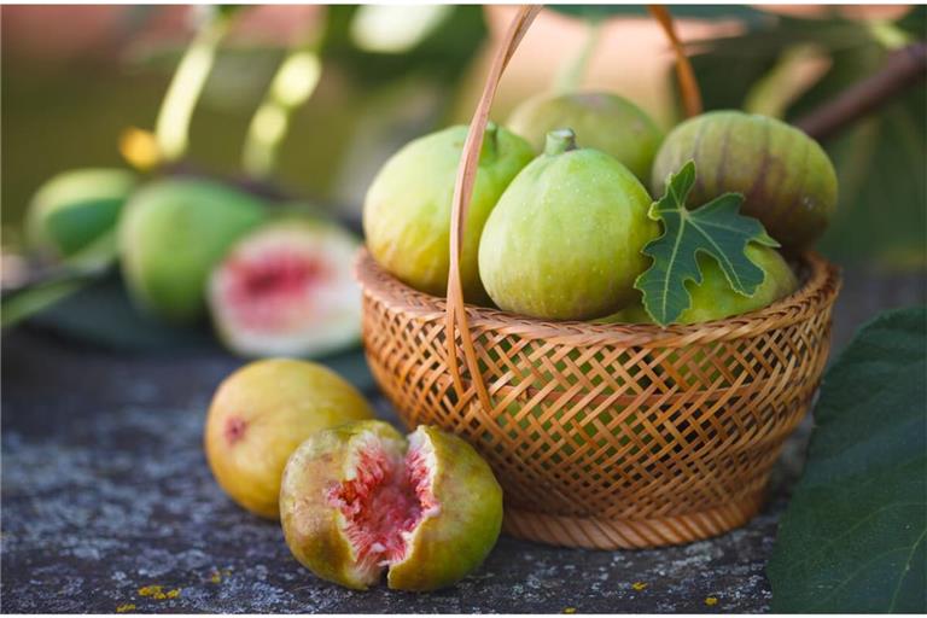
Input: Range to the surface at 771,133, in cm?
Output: about 43.4 centimeters
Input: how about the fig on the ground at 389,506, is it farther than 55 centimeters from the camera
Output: no
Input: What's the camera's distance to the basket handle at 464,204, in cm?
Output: about 40.5 centimeters
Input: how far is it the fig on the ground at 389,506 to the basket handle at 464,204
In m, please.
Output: about 0.080 meters
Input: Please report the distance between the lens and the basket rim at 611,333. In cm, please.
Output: about 40.1 centimeters
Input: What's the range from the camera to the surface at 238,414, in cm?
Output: about 45.2 centimeters
